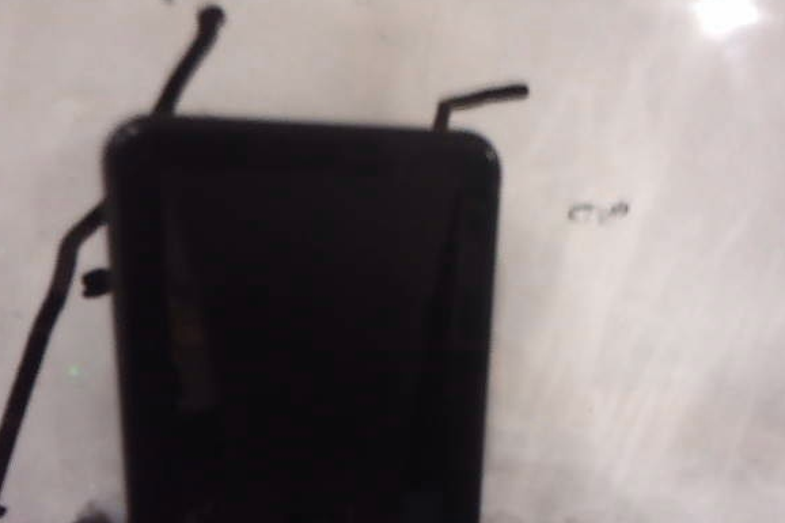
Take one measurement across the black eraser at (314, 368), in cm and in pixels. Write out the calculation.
Actual size ≈ 6.0 cm
Edge pixels: (118, 368), (486, 368)
Apparent size = 486 - 118 = 368 px
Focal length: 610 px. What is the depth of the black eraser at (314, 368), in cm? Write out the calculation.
Depth = focal length × actual size / apparent size = 610 × 6.0 / 368 = 9.9 cm
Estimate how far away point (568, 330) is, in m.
0.115
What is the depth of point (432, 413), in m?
0.107
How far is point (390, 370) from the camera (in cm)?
10.3
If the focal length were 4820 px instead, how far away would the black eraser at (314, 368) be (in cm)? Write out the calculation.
Depth = focal length × actual size / apparent size = 4820 × 6.0 / 368 = 78.6 cm
